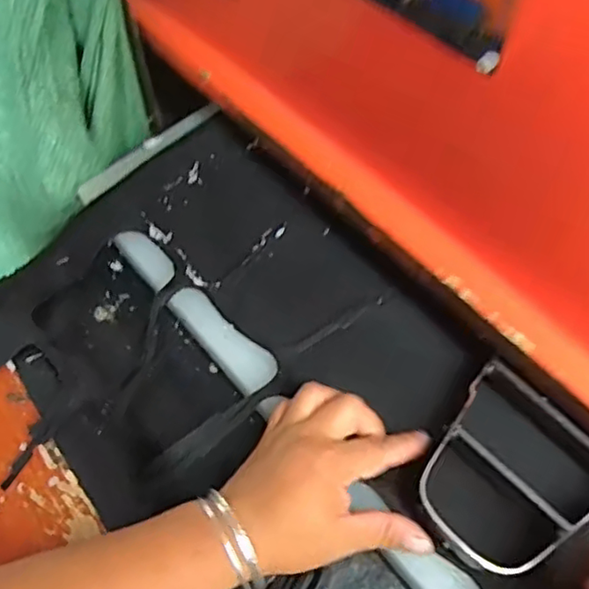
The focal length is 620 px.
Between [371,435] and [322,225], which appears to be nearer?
[371,435]

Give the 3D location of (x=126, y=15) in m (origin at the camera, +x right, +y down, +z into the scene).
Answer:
(-0.153, -0.254, 0.549)

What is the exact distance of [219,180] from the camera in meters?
0.550

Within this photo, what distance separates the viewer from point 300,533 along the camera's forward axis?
1.247 feet

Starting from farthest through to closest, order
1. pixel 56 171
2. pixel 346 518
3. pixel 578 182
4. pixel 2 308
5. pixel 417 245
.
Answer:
pixel 56 171
pixel 2 308
pixel 417 245
pixel 346 518
pixel 578 182

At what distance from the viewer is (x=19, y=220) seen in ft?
2.372

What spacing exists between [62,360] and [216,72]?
0.270m

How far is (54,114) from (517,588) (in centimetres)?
51.0

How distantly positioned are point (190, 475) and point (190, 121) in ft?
1.122

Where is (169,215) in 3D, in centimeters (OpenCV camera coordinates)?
(-10.9, -6.9, 53.3)

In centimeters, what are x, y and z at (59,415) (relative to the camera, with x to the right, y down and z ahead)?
(-17.9, 9.2, 46.3)

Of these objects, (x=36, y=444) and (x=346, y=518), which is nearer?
(x=346, y=518)

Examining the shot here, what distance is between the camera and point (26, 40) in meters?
0.505

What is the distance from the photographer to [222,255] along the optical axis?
0.511 meters

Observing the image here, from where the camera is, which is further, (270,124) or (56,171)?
(56,171)

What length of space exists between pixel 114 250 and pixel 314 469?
0.942 feet

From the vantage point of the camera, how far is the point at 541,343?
405 mm

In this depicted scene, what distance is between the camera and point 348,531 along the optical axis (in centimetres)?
38.9

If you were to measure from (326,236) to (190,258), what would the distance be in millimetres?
113

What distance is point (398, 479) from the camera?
1.385 feet

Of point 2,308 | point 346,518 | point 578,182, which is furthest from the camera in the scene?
point 2,308

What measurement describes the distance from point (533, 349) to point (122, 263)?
1.139 ft

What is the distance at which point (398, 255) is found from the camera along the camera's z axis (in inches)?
18.01
